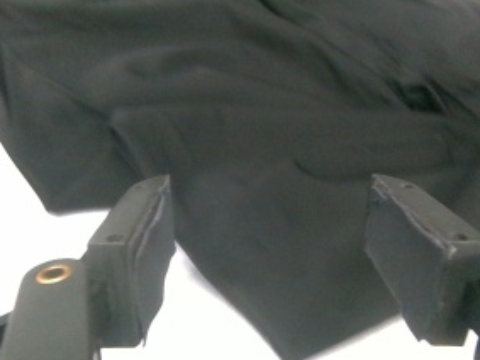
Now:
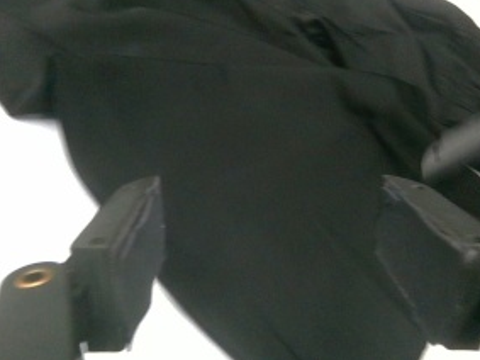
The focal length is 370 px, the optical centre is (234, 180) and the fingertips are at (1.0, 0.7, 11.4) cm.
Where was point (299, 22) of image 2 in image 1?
[395, 83]
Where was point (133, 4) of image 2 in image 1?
[199, 63]
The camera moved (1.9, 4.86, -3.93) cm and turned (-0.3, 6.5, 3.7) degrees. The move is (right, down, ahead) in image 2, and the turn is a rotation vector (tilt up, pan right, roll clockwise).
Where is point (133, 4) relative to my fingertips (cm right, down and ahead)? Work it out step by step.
Same point in image 1: (199, 63)
Lens distortion: small
Corrected for the turn = (199, 63) rotated by (0.3, -6.5, -3.7) degrees = (148, 63)
Parallax in y = 63 - 4 = 59 px
Pixels from centre = 63 - 180 = -117 px
Depth = (focal length * move down - pixels from centre * move ahead) / parallax = (370 * 4.86 - (-117) * (-3.93)) / 59 = (1798.2 - 459.81) / 59 = 1338.39 / 59 = 22.7 cm
Right of the camera = (x - centre x) * depth / focal length = (133 - 234) * 22.7 / 370 = -6.2 cm
Down from the camera = (y - centre y) * depth / focal length = (4 - 180) * 22.7 / 370 = -10.8 cm
Offset = (right, down, depth) - fingertips = (-6.2, -10.8, 22.7) - (1.0, 0.7, 11.4) = (-7.2, -11.5, 11.3) cm
Between the fingers? no
